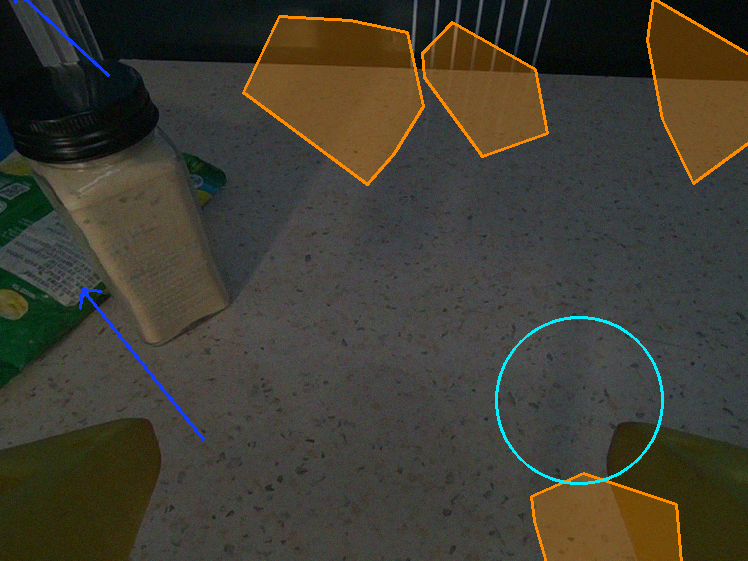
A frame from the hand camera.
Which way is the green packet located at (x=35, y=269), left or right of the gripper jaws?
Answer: Left
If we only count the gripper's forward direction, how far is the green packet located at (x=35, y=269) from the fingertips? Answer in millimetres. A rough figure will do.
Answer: 113 mm
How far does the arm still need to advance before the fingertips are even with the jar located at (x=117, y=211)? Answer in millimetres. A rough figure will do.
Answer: 76 mm
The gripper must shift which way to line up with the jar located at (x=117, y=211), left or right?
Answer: Left
